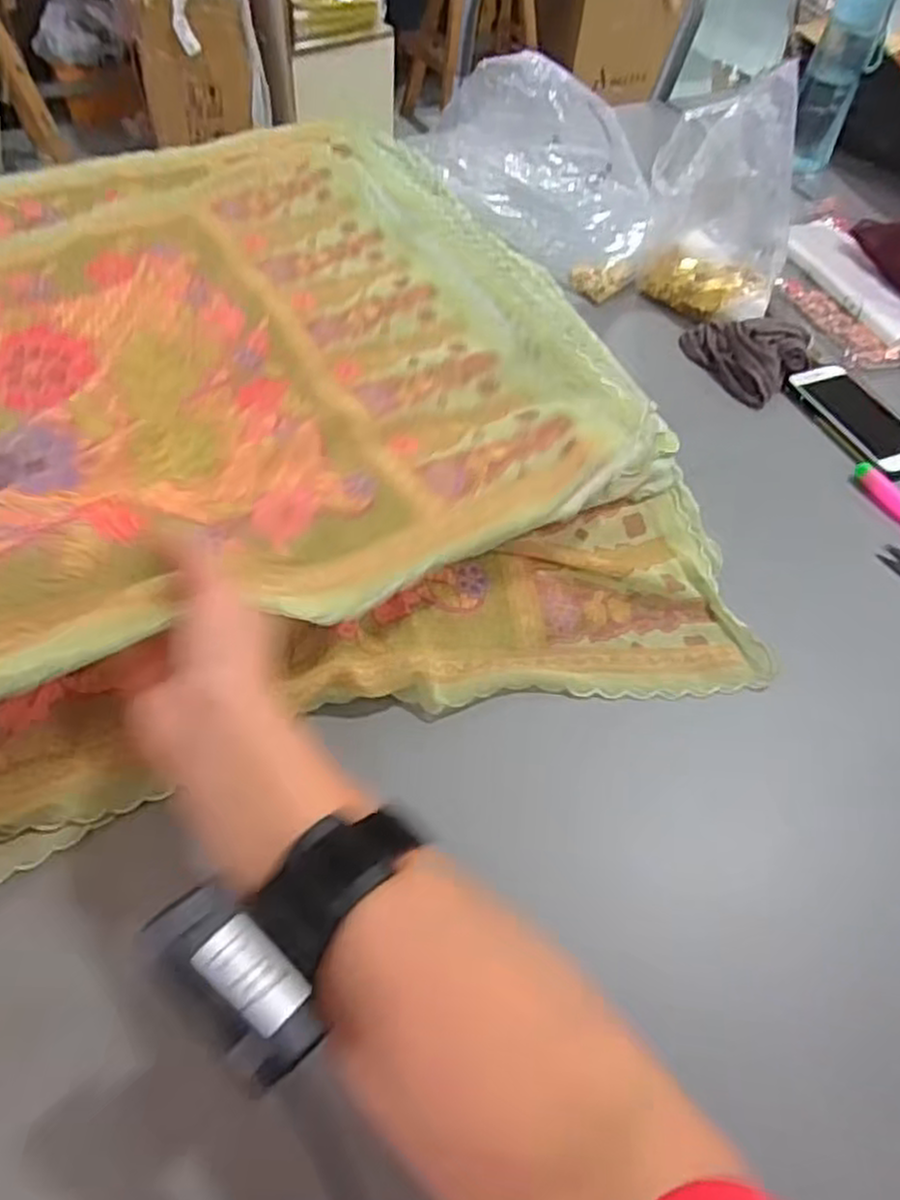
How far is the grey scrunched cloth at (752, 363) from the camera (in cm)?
70.4
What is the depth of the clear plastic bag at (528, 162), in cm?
82.0
